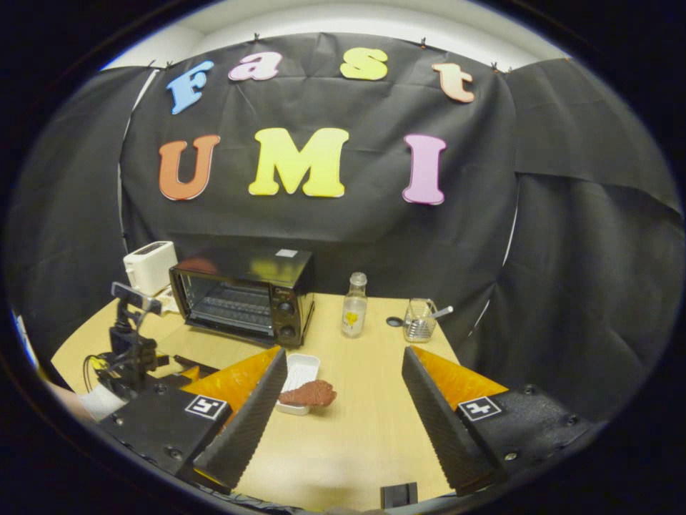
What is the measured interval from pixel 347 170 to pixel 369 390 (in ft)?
2.418

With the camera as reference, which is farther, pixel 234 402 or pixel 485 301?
pixel 485 301

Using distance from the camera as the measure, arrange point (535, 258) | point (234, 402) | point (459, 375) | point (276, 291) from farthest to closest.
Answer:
point (535, 258), point (276, 291), point (459, 375), point (234, 402)

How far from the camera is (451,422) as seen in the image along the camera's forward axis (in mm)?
59

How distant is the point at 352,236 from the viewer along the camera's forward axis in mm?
811

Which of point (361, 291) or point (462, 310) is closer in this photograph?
point (361, 291)

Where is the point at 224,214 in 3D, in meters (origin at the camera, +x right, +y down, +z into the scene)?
(-0.452, -0.186, 0.778)

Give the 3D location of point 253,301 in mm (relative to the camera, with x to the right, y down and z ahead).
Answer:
(-244, 135, 580)

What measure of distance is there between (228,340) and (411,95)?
1.104 m

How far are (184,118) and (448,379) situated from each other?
47.61 inches

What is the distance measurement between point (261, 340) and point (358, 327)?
23.4 cm

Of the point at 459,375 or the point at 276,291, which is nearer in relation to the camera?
the point at 459,375

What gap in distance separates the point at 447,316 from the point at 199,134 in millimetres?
1388

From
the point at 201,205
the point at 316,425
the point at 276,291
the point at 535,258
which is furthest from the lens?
the point at 201,205

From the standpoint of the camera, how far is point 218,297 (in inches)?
22.46

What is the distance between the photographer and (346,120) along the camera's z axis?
69.6cm

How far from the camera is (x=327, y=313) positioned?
0.637 m

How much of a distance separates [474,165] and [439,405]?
3.024 feet

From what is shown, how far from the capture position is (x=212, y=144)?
68.9 cm

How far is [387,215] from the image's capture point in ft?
2.580

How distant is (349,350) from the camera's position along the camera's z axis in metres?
0.494

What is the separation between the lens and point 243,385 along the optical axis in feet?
0.290

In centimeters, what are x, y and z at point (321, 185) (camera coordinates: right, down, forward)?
(-7.6, -28.5, 76.6)
